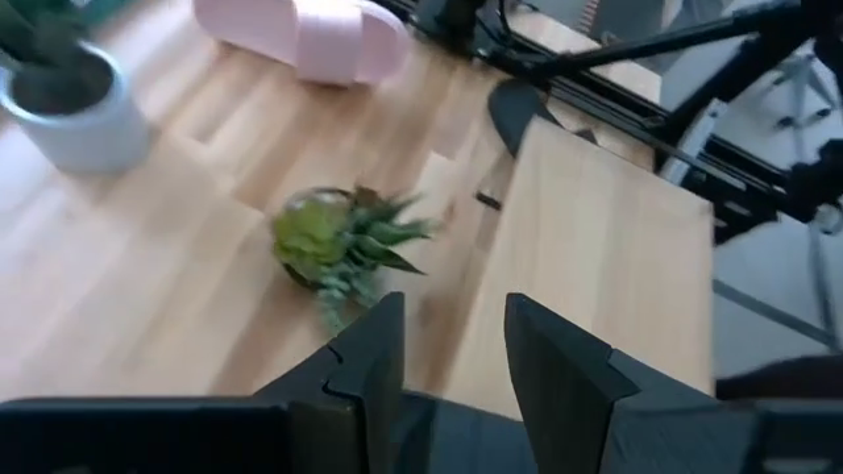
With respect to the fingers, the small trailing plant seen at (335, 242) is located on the left.
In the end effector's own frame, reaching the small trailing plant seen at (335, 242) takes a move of 0.089 m to the left, 0.074 m down and 0.253 m forward.
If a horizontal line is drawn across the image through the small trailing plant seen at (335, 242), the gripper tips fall below it.
